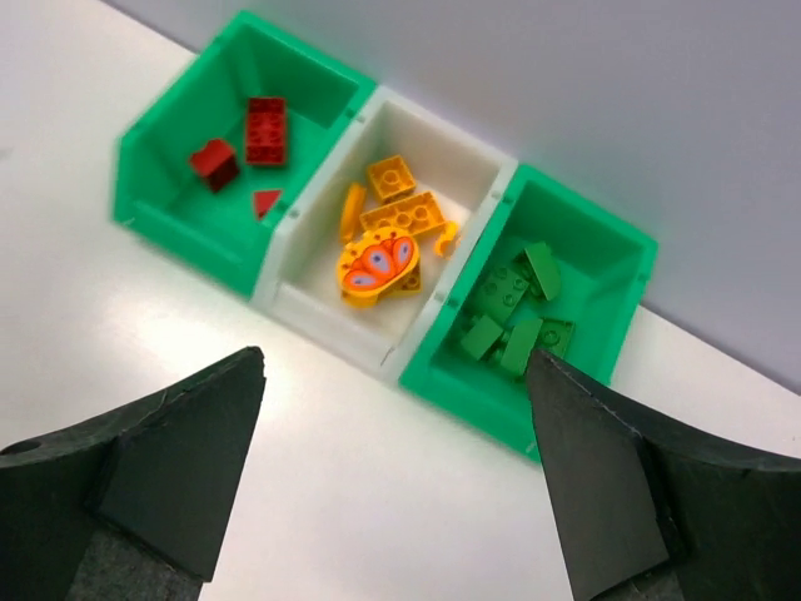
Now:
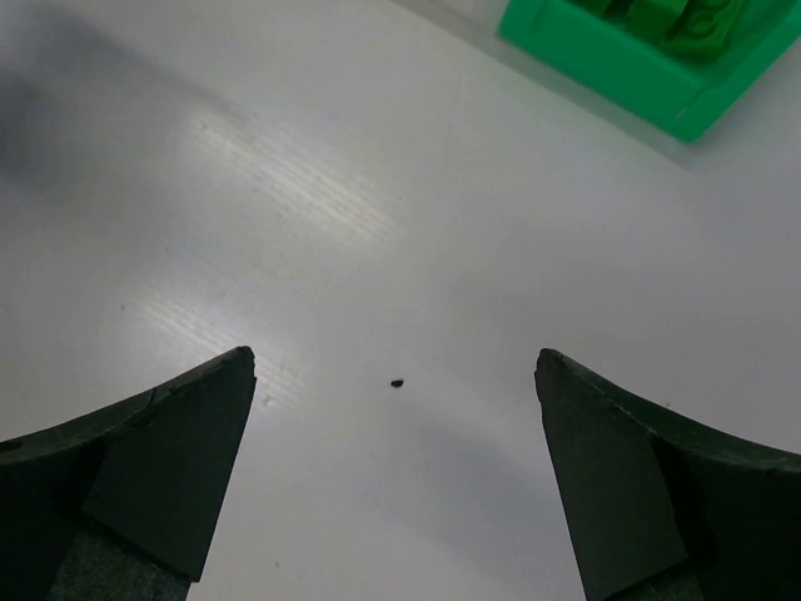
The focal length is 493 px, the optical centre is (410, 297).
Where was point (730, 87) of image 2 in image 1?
hidden
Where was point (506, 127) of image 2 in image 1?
[405, 444]
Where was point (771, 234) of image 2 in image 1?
hidden
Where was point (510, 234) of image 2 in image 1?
[411, 536]
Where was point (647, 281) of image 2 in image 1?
[520, 568]
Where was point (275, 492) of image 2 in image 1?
out of view
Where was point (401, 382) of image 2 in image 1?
out of view
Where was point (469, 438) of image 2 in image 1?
out of view
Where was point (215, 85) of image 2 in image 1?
hidden
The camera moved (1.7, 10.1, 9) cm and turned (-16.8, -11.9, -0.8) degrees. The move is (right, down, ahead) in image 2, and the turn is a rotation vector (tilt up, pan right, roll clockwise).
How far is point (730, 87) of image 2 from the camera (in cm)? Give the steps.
Match in image 1: hidden, so can't triangulate
Estimated depth ≈ 23.2 cm
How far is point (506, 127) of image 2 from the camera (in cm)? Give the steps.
Match in image 1: (405, 444)
Lens distortion: small
Corrected for the turn = (405, 444) rotated by (16.8, 11.9, 0.8) degrees = (506, 297)
Disparity in y = 297 − 127 = 170 px
Pixels from centre = 297 − 297 = 0 px
Depth = (focal length × move down − pixels from centre × move ahead) / disparity = (493 × 10.1 − 0 × 9) / 170 = (4979.3 − 0) / 170 = 4979.3 / 170 = 29.3 cm
